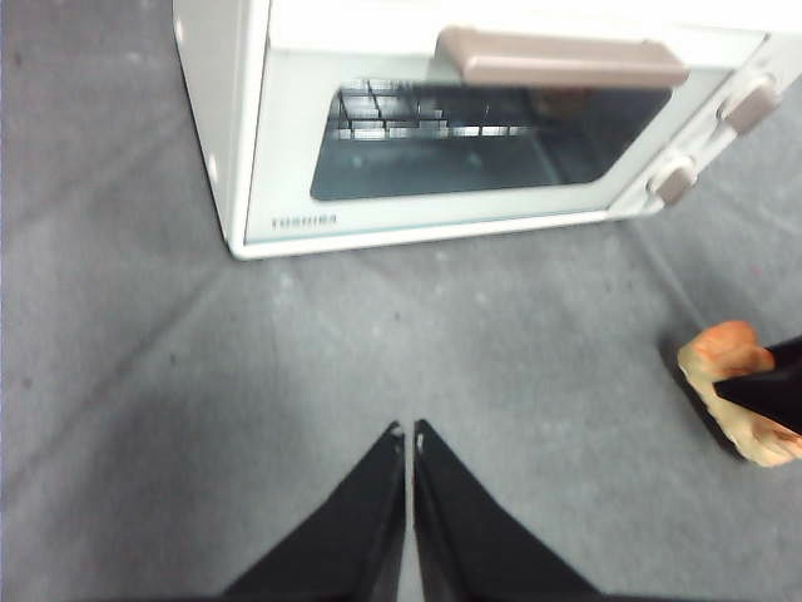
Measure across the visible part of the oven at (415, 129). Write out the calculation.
Real size ≈ 37.1 cm
Edge pixels: (197, 129), (751, 129)
Size in the image = 751 − 197 = 554 px
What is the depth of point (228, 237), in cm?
33.9
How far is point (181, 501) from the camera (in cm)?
29.3
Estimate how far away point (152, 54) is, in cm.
45.0
